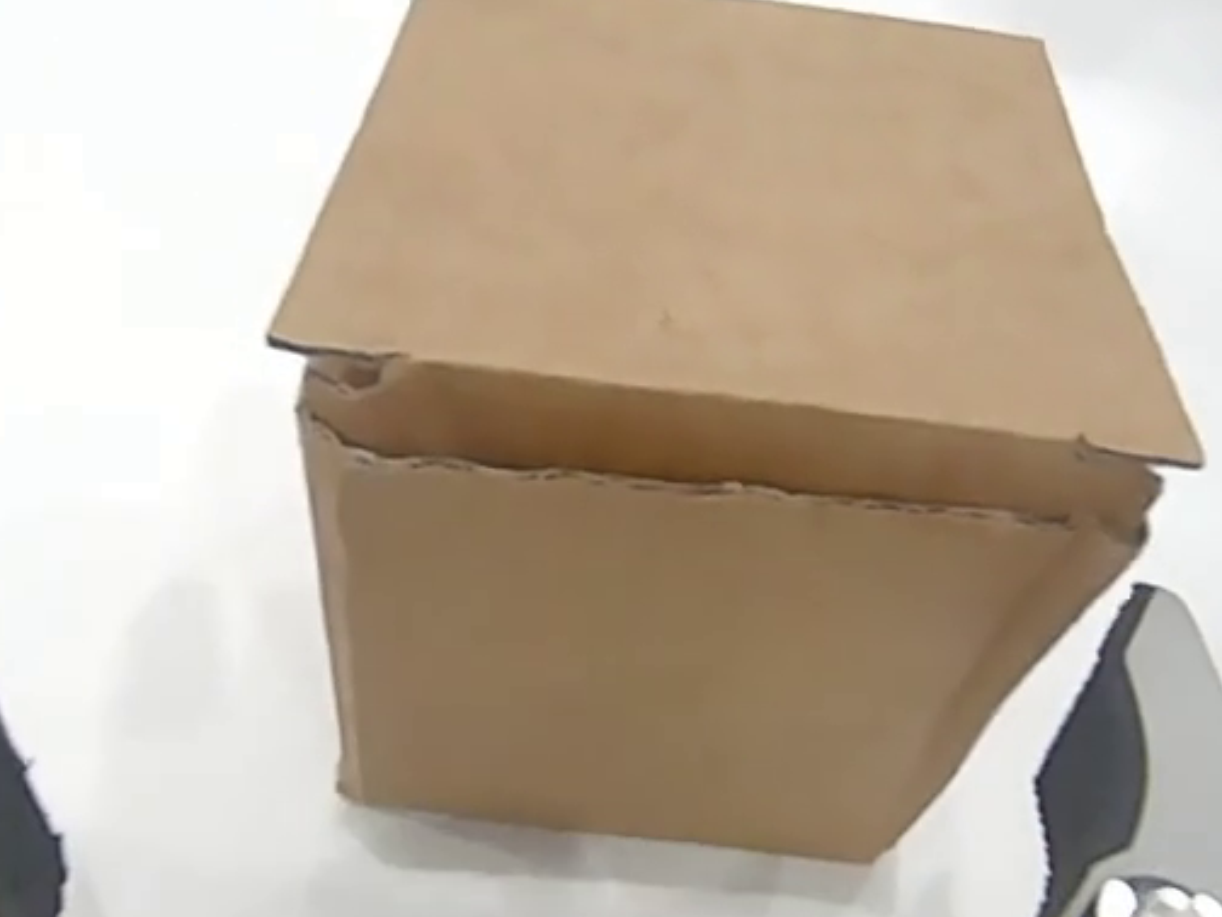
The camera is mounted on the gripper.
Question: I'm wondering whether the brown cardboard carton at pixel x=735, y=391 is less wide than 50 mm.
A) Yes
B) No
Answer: B

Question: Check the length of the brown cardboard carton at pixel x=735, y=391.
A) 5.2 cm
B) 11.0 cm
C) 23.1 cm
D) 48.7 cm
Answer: B

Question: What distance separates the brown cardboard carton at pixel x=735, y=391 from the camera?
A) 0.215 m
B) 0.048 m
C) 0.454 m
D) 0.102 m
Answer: D

